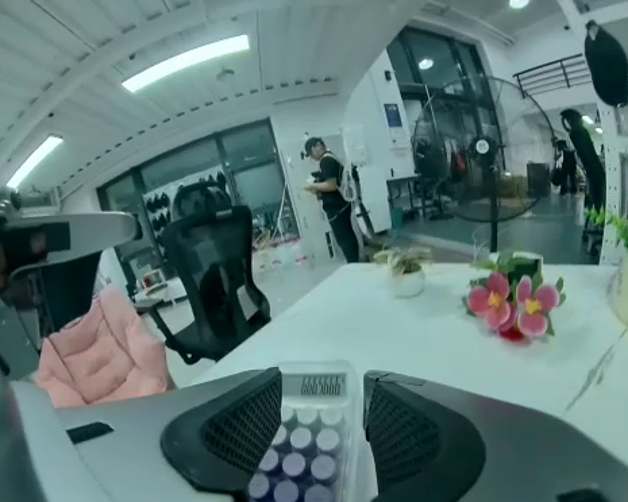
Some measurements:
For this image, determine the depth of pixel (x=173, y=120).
Approximately 2633 millimeters
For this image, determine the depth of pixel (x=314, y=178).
Approximately 2357 millimeters
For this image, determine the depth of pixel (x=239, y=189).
Approximately 3418 millimeters
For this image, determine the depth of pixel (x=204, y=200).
Approximately 798 millimeters
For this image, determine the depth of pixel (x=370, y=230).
Approximately 2212 millimeters
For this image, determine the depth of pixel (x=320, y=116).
Approximately 3122 millimeters
